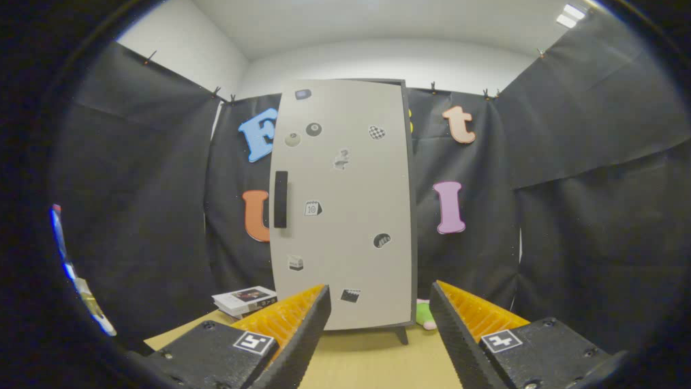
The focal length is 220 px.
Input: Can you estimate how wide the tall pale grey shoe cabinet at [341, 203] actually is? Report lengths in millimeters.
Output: 371 millimeters
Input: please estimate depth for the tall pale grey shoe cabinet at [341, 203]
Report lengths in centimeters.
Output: 56.8 centimeters
